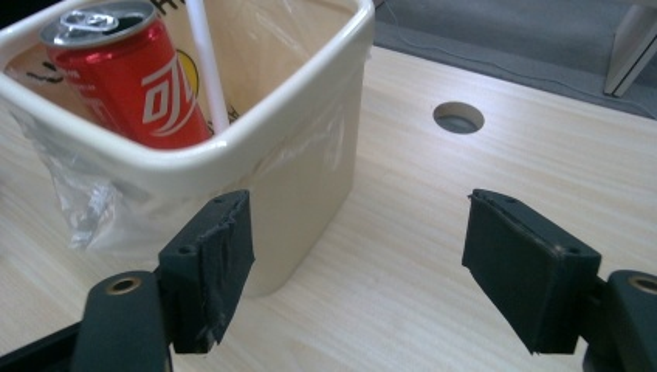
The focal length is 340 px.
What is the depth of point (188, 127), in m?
0.200
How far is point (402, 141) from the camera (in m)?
0.321
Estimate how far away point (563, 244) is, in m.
0.067
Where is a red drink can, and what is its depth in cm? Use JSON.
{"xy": [112, 53], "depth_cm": 15.5}
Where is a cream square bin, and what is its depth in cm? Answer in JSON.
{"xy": [284, 152], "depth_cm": 14.7}
